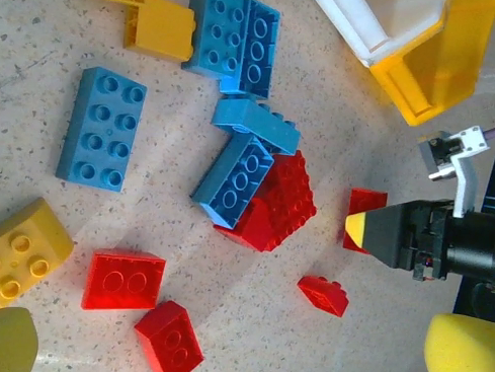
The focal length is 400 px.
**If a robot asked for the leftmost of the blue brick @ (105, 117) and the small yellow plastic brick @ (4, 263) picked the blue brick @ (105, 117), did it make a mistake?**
yes

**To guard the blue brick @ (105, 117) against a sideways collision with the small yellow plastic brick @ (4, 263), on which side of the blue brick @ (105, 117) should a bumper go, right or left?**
left

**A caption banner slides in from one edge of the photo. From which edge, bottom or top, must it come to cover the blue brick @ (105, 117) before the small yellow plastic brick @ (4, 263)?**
top

